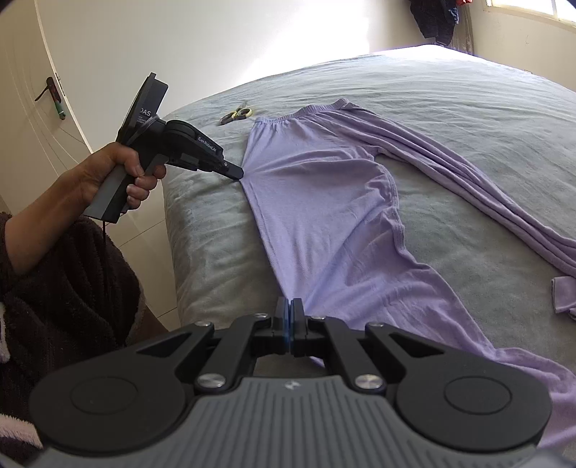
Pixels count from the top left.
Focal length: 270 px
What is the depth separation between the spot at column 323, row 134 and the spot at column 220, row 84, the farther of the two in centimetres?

106.3 centimetres

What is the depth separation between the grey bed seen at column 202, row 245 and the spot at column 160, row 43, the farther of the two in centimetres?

86.1 centimetres

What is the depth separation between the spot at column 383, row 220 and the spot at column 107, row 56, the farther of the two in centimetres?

79.4 centimetres

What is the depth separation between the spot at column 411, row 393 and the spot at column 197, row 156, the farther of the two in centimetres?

25.5 centimetres

